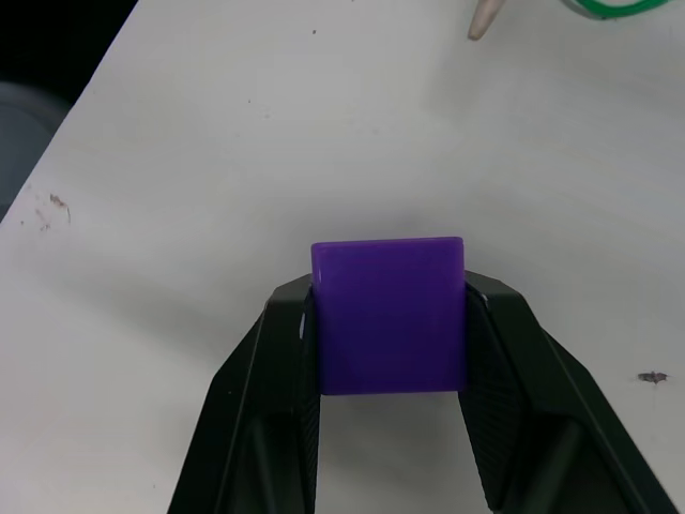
### Compute the norm of the vector from the point at 363,60 to the small purple plastic cube @ 386,315. Give it in mm. Leave out the unit.
71

### So how far away from us is the small purple plastic cube @ 386,315 in this picture? Give it in mm. Leave out the unit.
78

### distance camera the point at 182,206
Give it in mm. Leave out the unit.
106

### So how far away from us is the point at 333,165 in this picture? Give it in mm. Leave out the unit.
108

### Depth estimate for the point at 219,251, please. Give it in mm. Leave out the unit.
105

### 50 mm — is the point at 367,196 closer than that to the camera?
No

### Is the camera more than 43 mm away from the point at 124,434?
Yes

